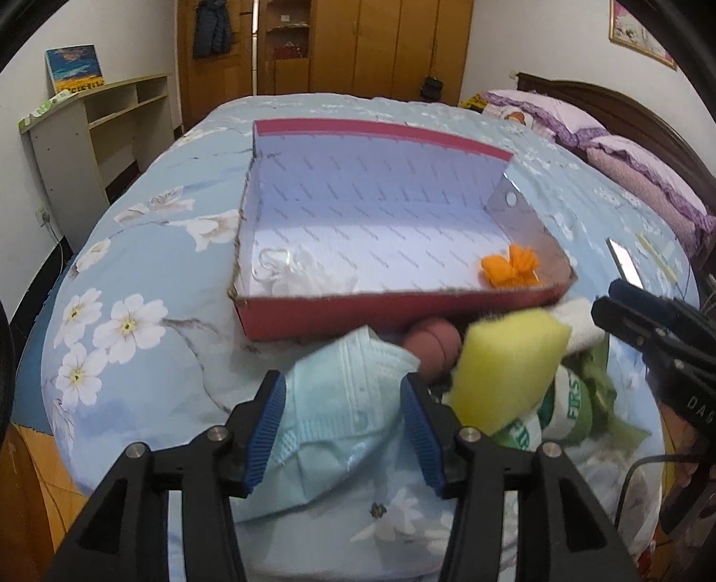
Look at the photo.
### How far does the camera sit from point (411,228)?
27.8cm

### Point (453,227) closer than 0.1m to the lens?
No

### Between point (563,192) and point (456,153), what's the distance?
49.2cm

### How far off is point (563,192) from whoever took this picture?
54.0cm

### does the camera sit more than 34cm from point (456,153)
No

